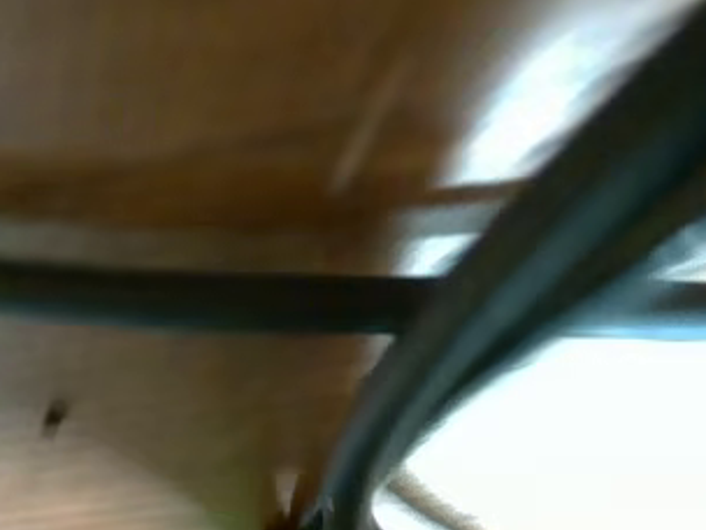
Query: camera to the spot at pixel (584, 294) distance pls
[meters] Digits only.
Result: 0.067
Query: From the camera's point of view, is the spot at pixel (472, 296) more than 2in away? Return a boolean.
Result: true
